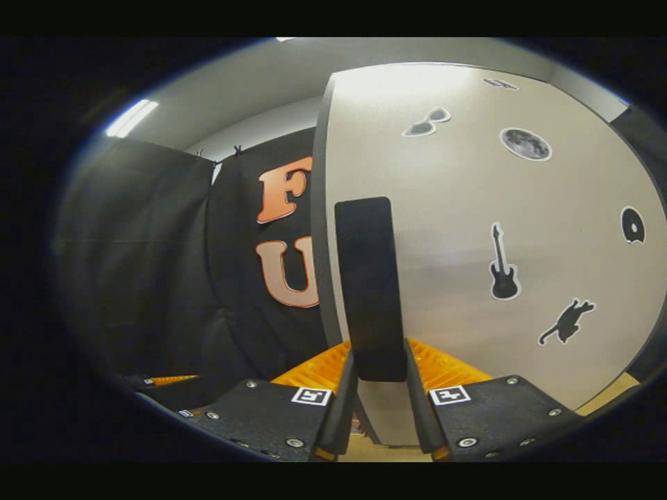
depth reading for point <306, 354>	0.453 m.
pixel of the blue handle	Blue handle not visible.
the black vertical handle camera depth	0.114 m.
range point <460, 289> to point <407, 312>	0.039 m.
